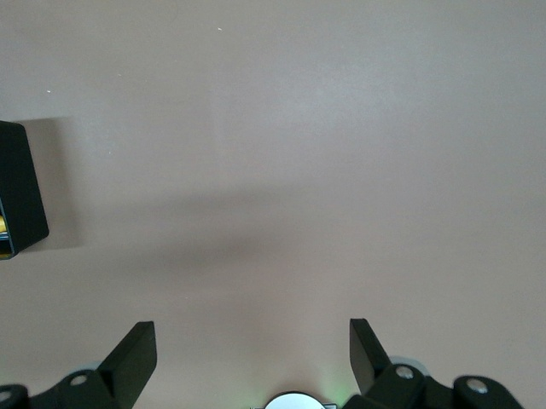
Checking point (173, 280) against point (428, 81), the one with less depth is point (428, 81).
Along the camera's viewing axis, point (230, 348) is 70 centimetres out.
Point (273, 247) is at a depth of 65 centimetres.
Looking through the camera, point (455, 210) is about 62 centimetres away.
A string stretched from point (455, 210) to point (273, 247) would measure 35 centimetres.
The image puts point (465, 270) at a depth of 64 centimetres.
Relative to the camera, point (502, 58) sits at a depth of 56 centimetres.
Point (230, 348) and point (173, 280) are 19 centimetres apart.
